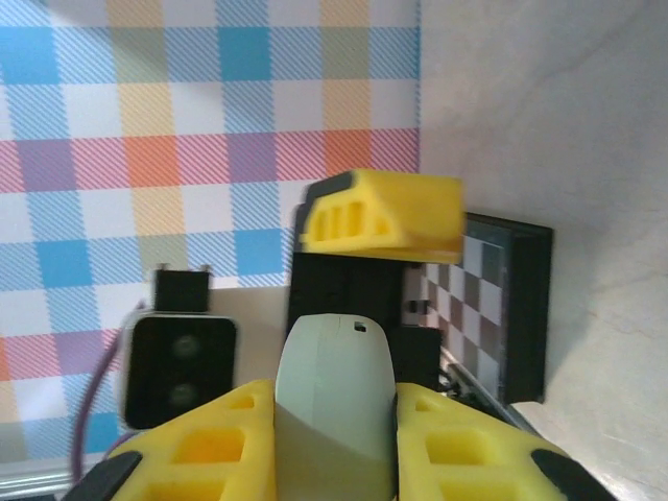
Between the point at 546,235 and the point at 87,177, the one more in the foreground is the point at 546,235.
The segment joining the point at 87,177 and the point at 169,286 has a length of 67.1cm.
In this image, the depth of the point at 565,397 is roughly 37.6cm.
